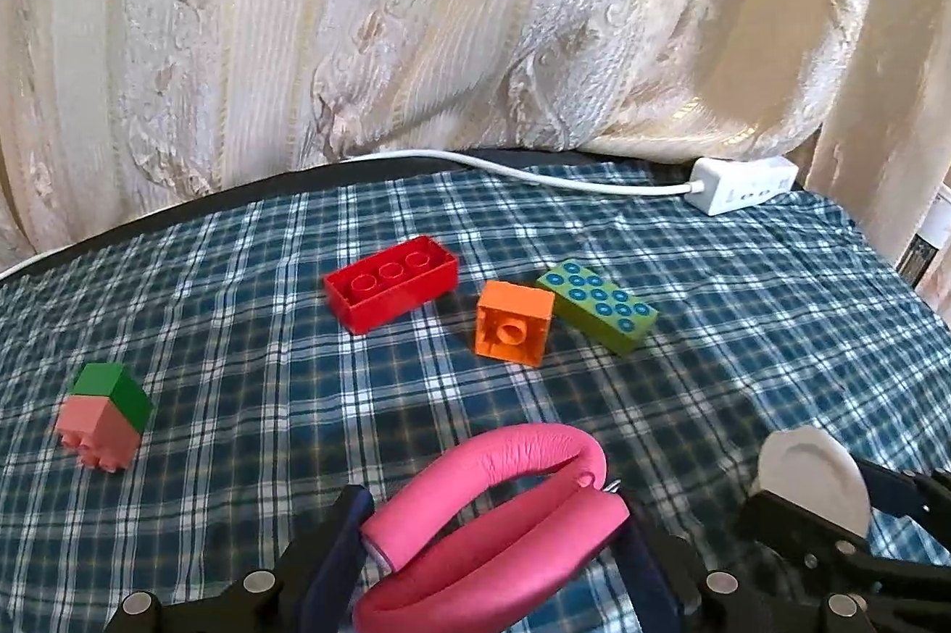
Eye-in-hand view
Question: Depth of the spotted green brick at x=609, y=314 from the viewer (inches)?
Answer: approximately 8.3 in

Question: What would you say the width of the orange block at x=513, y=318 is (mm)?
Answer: approximately 31 mm

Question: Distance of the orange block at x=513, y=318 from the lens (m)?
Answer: approximately 0.191 m

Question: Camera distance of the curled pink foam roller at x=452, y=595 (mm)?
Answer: approximately 83 mm

